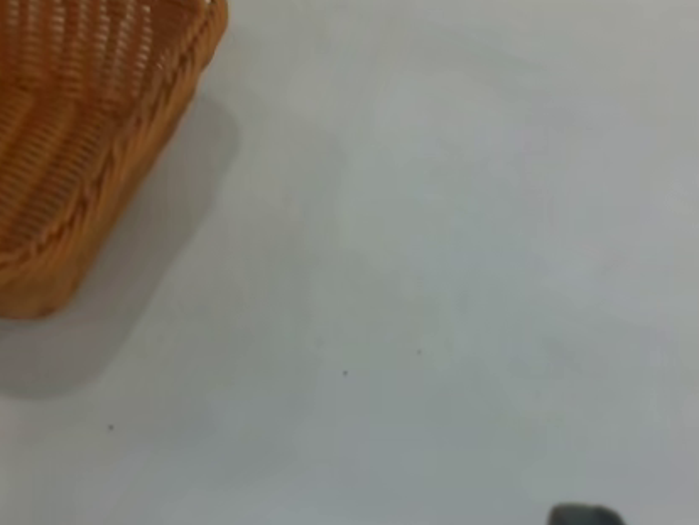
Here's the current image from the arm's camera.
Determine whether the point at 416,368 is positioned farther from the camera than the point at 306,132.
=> nope
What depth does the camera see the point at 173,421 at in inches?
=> Somewhere near 17.6 in.
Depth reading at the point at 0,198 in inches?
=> Looks like 19.3 in.
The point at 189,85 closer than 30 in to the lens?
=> yep
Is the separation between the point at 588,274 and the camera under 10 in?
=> nope
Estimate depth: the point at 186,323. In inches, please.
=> Somewhere near 18.7 in.
